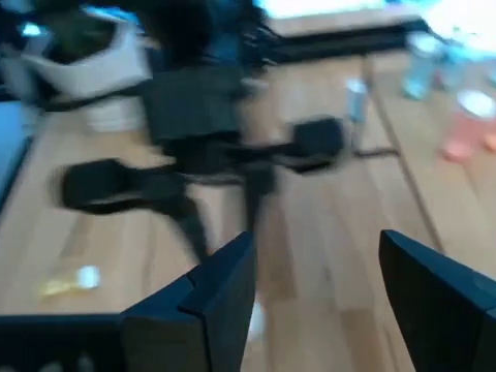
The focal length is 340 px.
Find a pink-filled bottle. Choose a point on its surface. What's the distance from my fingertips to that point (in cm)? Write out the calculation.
Where the fingertips would meet: pixel (324, 243), depth ≈ 10.9 cm
Pink-filled bottle: pixel (476, 112), depth ≈ 26.3 cm
Forward = object depth − fingertip depth = 26.3 − 10.9 = 15.4 cm
Right of the fingertips ≈ 13.6 cm
Down from the fingertips ≈ -7.7 cm
Total distance = √(forward² + right² + down²) = √(15.4² + 13.6² + (-7.7)²) = 21.9 cm
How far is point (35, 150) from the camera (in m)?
0.55
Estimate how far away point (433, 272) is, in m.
0.07
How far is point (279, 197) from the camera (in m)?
0.48
